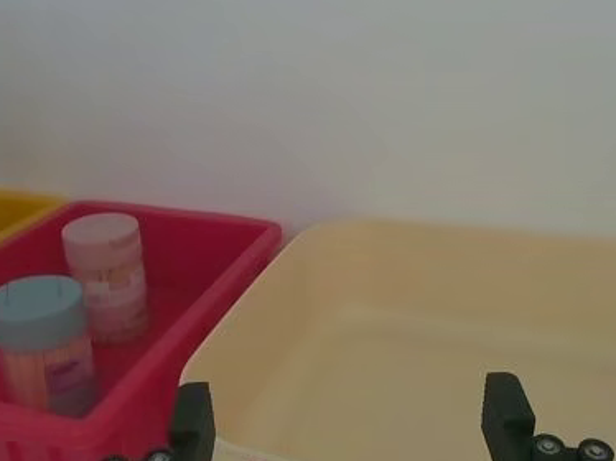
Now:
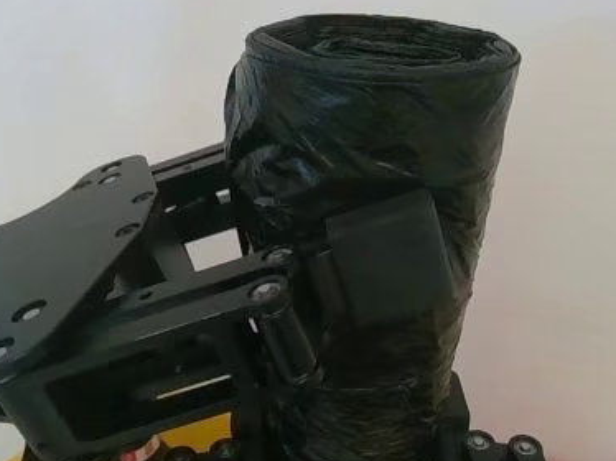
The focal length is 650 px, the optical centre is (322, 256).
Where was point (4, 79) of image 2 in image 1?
out of view
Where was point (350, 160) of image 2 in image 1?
moved
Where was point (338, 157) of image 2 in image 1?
moved
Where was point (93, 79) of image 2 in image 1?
out of view
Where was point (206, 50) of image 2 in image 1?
out of view
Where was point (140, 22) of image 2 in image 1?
out of view
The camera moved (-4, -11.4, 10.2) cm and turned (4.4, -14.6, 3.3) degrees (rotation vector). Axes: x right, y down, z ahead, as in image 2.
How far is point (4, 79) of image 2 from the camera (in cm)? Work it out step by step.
In image 1: out of view, so can't triangulate
Depth ≈ 46.9 cm
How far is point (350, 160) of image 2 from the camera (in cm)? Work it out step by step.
In image 1: it moved, so can't triangulate
Depth ≈ 10.7 cm
